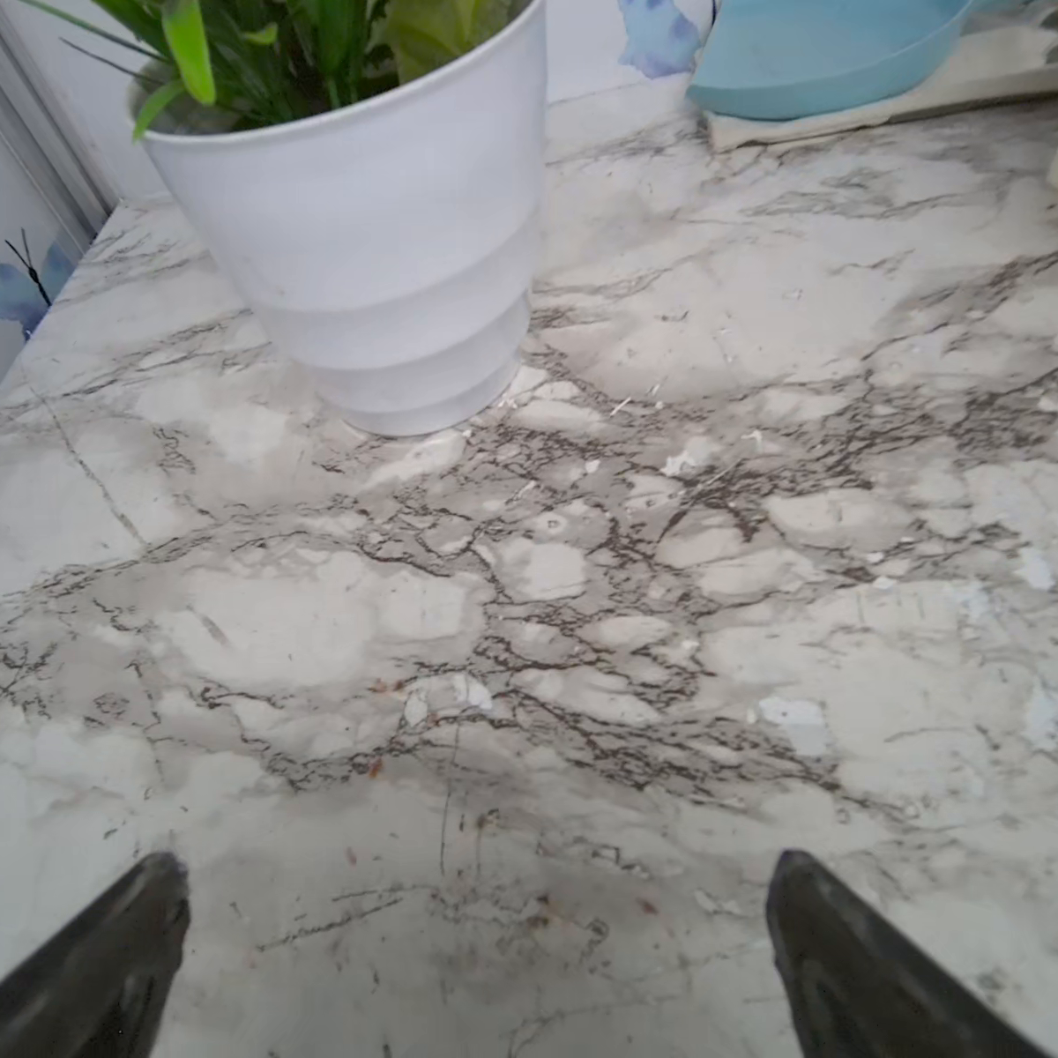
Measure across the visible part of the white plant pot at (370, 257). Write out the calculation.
Actual span ~ 10.9 cm
Edges: (355, 104), (463, 419)
Span in pixels = sqrt((463 - 355)**2 + (419 - 104)**2) = 333 px
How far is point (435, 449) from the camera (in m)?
0.236
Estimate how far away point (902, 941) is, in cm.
6.6
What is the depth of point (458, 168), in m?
0.162
